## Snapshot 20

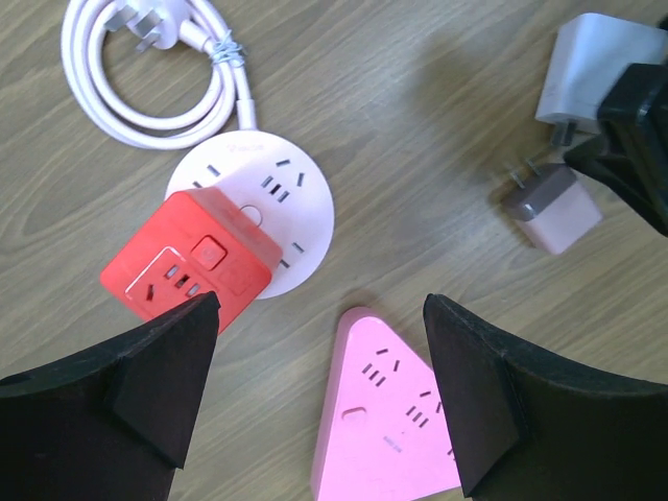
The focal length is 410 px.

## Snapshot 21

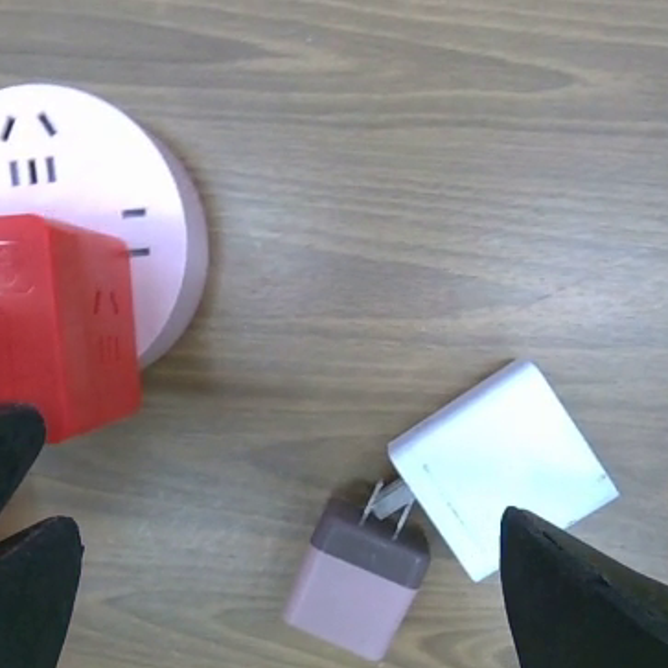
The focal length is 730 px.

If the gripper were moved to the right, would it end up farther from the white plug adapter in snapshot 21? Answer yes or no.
Yes.

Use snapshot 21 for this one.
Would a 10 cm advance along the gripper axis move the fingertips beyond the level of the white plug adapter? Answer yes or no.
No.

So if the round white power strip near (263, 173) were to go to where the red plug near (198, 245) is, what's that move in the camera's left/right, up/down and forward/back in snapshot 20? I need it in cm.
1.9 cm left, 4.4 cm down, 5.4 cm back.

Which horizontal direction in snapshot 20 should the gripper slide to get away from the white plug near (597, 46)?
Left.

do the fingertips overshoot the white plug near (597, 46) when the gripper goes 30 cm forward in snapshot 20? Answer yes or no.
Yes.

